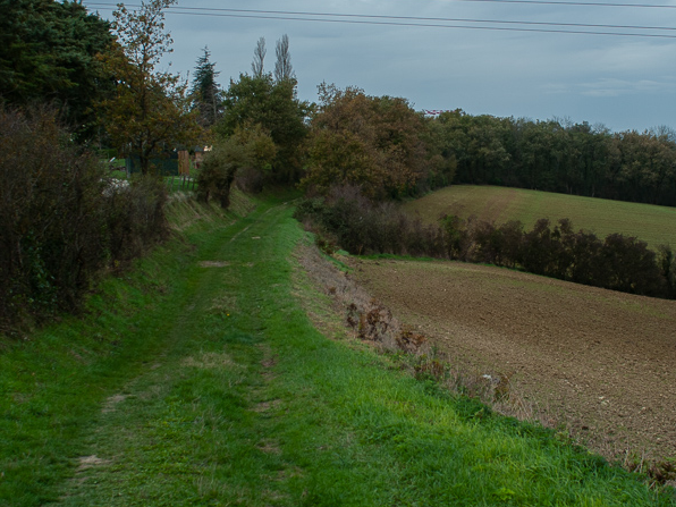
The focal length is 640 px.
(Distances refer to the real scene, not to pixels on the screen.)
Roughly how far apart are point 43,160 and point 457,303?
1638 centimetres

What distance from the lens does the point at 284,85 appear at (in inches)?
2678

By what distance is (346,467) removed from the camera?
6.64 m

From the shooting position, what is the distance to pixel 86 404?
8.81 meters

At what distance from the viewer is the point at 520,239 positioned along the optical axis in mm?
40696

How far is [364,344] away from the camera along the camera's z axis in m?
12.7

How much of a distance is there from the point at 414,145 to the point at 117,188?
5031 centimetres

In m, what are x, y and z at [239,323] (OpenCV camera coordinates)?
(-2.13, 1.54, 14.42)

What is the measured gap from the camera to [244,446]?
24.3ft

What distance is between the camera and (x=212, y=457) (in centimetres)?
700

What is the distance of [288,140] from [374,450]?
6142 cm

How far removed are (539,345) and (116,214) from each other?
39.9ft

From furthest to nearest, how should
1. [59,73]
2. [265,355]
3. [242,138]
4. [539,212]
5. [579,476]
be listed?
[539,212] > [242,138] > [59,73] > [265,355] > [579,476]

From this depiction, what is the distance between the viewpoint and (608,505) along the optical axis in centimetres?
517

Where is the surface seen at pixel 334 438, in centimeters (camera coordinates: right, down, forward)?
(-3, 213, 748)

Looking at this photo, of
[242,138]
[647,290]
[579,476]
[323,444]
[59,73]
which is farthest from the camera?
[242,138]

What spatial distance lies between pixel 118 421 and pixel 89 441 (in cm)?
77

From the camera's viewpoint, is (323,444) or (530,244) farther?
(530,244)

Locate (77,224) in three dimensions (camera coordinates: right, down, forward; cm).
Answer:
(-519, -61, 1333)

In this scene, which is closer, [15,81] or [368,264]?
[15,81]

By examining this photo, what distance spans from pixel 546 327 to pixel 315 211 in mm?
21966

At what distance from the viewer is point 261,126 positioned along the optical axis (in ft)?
206

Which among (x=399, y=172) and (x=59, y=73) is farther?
(x=399, y=172)
